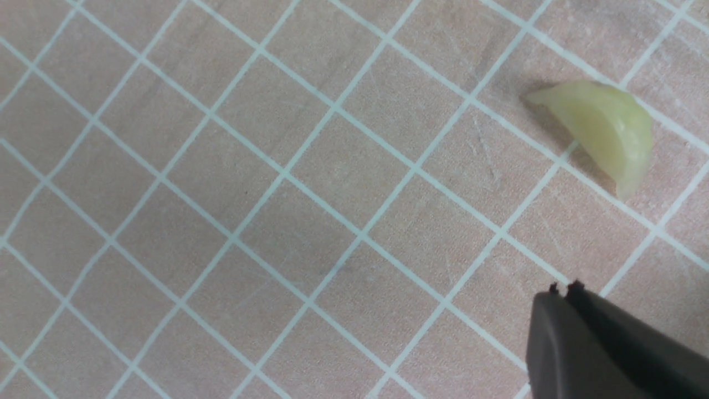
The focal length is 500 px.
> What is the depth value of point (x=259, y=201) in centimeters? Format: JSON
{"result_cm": 24.4}
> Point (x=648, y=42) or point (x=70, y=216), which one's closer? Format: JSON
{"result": "point (x=648, y=42)"}
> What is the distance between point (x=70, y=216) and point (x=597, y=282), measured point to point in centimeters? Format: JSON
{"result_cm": 25.6}
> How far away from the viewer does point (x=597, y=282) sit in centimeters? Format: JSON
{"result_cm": 21.7}
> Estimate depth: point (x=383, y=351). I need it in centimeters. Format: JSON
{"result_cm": 22.9}
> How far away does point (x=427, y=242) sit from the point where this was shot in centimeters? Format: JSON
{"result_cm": 23.0}
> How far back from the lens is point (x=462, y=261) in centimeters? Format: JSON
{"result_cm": 22.6}
